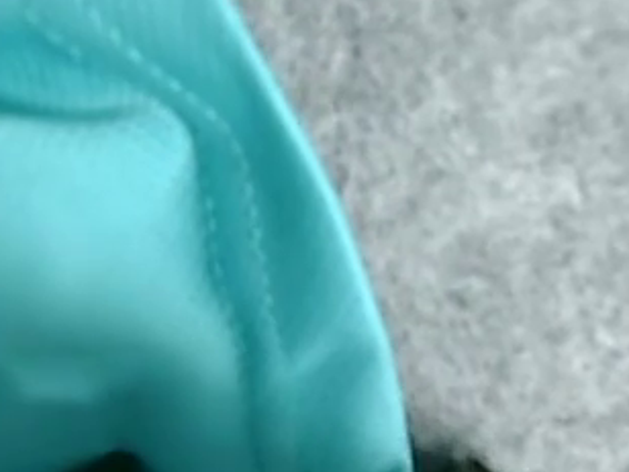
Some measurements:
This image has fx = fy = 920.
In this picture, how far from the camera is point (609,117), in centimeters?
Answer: ~12.0 cm
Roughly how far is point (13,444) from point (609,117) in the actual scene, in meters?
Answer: ~0.085 m
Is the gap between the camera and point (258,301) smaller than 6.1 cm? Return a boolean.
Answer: False
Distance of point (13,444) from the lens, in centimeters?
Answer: ~11.6 cm
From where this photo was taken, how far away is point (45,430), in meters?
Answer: ~0.116 m
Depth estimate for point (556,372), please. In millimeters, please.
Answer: ~125 mm
